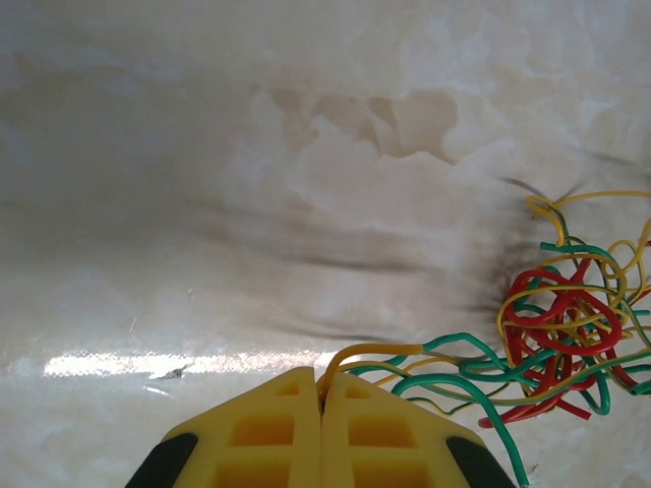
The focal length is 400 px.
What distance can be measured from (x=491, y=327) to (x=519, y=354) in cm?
1.8

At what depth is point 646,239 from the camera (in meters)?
0.22

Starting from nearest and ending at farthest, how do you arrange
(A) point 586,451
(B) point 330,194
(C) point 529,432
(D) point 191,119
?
(D) point 191,119 → (B) point 330,194 → (C) point 529,432 → (A) point 586,451

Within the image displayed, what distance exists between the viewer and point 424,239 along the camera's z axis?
0.545 ft

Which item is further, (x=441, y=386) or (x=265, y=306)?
(x=441, y=386)

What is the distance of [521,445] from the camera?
221mm

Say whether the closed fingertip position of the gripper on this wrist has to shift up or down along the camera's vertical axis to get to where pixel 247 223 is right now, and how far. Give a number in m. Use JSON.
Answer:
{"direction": "up", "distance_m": 0.043}

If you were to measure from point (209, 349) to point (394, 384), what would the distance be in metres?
0.09

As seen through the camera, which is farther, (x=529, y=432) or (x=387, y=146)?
(x=529, y=432)

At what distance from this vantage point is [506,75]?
16.3cm

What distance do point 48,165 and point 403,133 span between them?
11.7cm

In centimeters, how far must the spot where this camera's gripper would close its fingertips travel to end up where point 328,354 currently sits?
6.8

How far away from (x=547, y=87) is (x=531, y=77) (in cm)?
1.1

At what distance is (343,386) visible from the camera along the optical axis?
3.28 inches

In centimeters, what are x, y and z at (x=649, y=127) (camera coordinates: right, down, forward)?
(16.9, -6.1, 20.3)

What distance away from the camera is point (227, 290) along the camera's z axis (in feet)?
0.46

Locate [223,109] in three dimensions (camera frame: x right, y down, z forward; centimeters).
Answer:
(-3.0, -4.4, 12.7)

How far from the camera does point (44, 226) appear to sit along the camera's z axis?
0.12 meters

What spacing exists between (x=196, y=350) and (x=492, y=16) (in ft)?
0.56

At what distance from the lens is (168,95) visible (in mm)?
120

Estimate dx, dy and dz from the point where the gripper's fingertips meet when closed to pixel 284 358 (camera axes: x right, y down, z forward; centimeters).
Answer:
(-1.4, 0.8, 6.0)

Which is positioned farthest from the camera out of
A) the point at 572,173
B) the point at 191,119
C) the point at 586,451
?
the point at 586,451

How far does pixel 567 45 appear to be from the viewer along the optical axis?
0.563 feet

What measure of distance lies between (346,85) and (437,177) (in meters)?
0.05

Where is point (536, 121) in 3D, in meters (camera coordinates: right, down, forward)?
(0.096, -0.055, 0.175)

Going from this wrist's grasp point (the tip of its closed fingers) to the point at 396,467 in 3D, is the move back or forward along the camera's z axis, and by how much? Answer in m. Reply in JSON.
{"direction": "back", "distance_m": 0.034}
